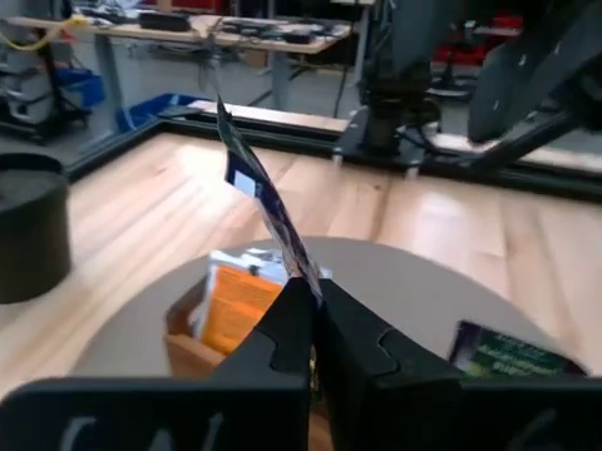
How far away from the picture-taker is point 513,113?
0.132 metres

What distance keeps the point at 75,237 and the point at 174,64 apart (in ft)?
13.442

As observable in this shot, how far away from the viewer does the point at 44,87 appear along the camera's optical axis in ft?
8.390

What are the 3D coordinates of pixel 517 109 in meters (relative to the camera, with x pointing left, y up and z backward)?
(-0.068, 0.037, -0.132)

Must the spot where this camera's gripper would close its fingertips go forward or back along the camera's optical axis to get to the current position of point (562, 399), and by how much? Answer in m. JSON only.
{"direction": "back", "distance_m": 0.074}

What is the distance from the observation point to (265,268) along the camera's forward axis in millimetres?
256

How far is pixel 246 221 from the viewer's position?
463 mm

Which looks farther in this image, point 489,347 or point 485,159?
point 485,159

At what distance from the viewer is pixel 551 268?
421mm

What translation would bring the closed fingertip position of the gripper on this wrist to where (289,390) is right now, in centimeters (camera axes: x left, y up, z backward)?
(0.4, 0.6, 7.4)

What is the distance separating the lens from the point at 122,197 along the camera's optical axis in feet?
1.612

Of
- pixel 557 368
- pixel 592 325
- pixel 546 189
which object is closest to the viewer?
pixel 557 368

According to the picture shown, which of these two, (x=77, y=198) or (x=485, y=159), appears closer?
(x=77, y=198)

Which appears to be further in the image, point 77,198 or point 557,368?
point 77,198

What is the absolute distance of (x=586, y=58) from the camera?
14.8cm

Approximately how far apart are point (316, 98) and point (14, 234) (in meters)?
3.223

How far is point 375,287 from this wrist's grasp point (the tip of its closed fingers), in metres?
0.279

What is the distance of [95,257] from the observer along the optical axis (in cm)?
39.3

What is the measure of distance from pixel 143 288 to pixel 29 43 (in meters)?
2.639

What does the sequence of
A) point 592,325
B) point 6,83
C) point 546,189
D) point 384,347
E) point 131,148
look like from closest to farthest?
point 384,347 → point 592,325 → point 546,189 → point 131,148 → point 6,83

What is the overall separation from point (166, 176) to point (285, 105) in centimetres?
176.5

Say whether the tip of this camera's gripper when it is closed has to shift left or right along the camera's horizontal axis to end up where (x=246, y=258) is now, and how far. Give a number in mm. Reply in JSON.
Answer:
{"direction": "left", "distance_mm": 39}

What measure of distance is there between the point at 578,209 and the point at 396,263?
281 mm

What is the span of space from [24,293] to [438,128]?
0.669m

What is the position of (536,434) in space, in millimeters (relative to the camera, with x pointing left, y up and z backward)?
(-21, -19, -37)

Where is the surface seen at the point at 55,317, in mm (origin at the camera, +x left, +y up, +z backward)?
(205, -77, -324)

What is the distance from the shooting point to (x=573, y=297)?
0.386m
